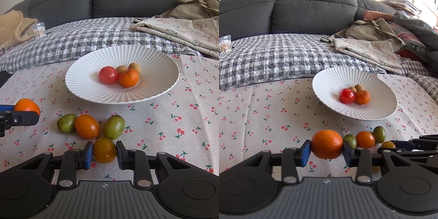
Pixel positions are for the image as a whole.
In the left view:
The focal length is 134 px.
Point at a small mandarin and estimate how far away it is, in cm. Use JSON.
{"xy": [129, 78], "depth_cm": 22.7}
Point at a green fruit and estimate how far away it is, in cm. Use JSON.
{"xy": [67, 123], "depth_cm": 18.8}
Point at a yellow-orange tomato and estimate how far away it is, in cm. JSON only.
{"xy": [104, 150], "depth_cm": 12.6}
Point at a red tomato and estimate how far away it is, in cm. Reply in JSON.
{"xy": [108, 75], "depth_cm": 24.4}
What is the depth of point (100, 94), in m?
0.211
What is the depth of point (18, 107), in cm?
15.5
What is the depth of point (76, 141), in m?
0.189
